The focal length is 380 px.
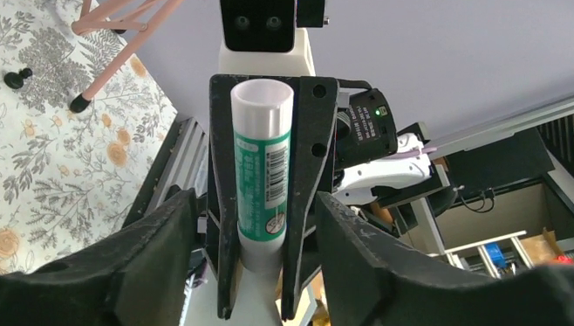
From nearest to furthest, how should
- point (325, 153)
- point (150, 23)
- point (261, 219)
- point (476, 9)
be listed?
point (261, 219), point (325, 153), point (150, 23), point (476, 9)

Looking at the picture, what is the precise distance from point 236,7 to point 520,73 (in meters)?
0.752

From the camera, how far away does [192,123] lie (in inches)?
32.01

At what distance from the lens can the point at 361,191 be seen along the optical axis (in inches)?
20.74

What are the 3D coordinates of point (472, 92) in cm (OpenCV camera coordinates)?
(37.8, -14.5, 79.0)

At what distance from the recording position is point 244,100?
11.5 cm

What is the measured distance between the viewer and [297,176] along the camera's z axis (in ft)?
0.586

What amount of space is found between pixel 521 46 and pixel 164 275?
32.95 inches

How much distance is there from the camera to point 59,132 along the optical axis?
0.469m

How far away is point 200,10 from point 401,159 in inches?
18.68

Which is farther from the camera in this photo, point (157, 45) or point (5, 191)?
point (157, 45)

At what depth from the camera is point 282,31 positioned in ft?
0.693

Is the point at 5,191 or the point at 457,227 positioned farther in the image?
the point at 457,227

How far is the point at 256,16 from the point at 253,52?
0.024 meters

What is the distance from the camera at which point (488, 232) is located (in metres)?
4.332

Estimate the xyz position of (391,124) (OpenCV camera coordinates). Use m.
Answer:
(0.078, -0.029, 0.290)

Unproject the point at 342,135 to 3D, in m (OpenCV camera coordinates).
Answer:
(0.041, -0.021, 0.288)

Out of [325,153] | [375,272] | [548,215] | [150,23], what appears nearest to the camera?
[375,272]

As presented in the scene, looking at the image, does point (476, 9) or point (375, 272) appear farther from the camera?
point (476, 9)

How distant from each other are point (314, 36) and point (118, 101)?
1.242ft

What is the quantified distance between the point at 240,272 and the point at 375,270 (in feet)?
0.335

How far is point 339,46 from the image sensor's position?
2.394 feet

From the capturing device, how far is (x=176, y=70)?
76.4 centimetres
